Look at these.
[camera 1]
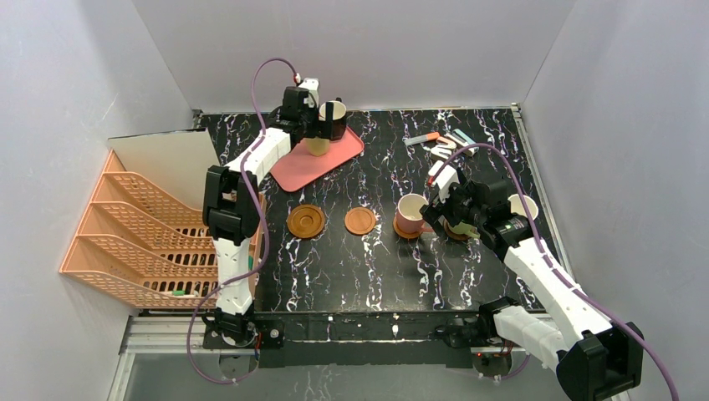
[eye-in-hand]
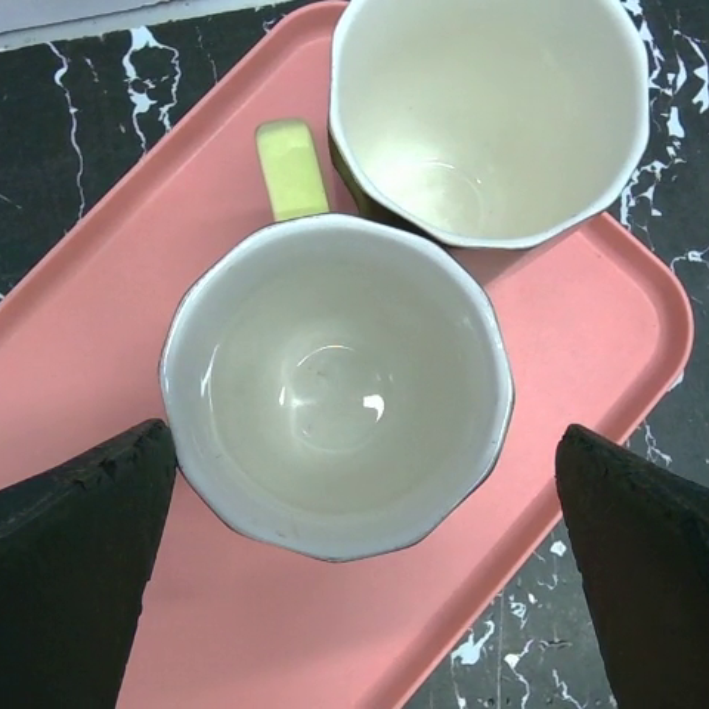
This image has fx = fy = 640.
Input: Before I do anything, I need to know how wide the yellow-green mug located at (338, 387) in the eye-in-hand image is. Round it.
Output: ~0.08m
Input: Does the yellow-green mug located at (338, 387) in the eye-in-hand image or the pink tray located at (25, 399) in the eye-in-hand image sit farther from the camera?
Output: the pink tray
